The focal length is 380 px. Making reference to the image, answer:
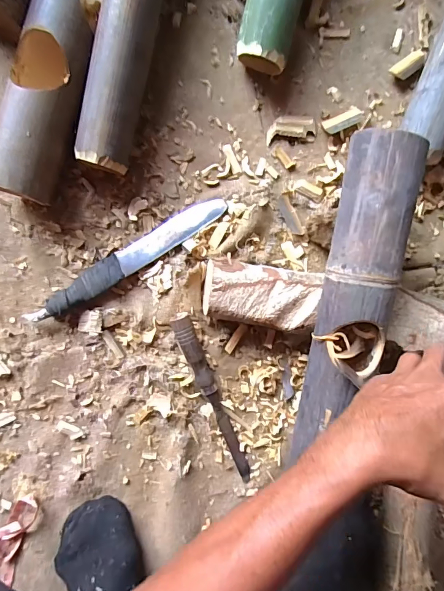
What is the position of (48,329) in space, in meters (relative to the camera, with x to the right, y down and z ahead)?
(-0.222, 0.044, 0.491)

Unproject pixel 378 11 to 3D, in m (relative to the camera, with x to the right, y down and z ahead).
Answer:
(0.203, -0.368, 0.491)

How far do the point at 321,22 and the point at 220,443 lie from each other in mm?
563

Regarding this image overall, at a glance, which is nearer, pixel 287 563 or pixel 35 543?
pixel 287 563

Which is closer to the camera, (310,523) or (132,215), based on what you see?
(310,523)

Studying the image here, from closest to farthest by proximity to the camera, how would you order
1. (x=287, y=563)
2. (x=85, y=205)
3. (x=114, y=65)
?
(x=287, y=563), (x=114, y=65), (x=85, y=205)

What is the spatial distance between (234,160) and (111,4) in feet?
0.685

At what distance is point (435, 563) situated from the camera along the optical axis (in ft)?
1.818

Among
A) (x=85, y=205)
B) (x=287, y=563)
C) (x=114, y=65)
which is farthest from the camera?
(x=85, y=205)

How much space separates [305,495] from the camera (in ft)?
0.851

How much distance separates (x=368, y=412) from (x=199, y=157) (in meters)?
0.360

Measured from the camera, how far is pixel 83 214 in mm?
478

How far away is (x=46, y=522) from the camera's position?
50.5 centimetres

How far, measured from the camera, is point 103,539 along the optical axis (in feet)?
1.592

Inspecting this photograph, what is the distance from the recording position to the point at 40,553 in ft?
1.651

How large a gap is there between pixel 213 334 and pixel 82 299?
169mm

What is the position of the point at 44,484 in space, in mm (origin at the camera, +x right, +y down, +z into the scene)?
(-231, 246, 504)

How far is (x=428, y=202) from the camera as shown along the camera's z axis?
508mm

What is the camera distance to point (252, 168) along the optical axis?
495 mm

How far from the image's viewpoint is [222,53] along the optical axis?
48.1 cm

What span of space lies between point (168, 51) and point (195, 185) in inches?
6.51

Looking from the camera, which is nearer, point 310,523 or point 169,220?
point 310,523

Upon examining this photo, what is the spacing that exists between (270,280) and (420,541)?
37.3 centimetres
